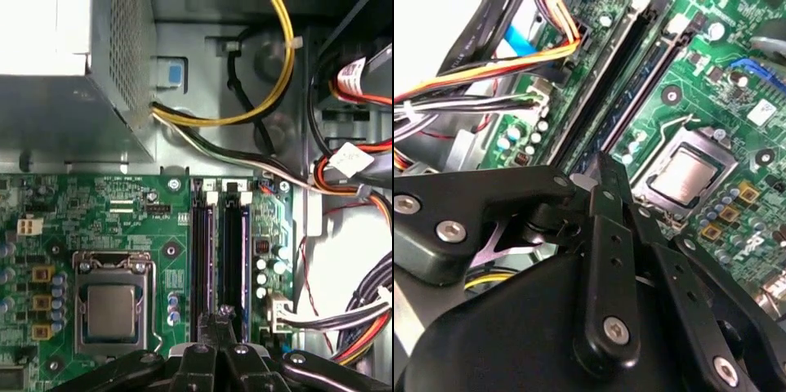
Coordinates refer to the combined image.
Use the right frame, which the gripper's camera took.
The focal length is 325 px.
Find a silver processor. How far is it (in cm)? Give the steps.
Location: (684, 176)
Endpoints: (670, 198), (697, 156)
Apparent size = √((697 − 670)² + (198 − 156)²) = 50 px
Actual size ≈ 3.3 cm
Distance = focal length × actual size / apparent size = 325 × 3.3 / 50 = 21.4 cm
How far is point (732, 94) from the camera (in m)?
0.18
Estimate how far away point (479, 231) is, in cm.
7.9
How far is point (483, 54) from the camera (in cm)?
13.7
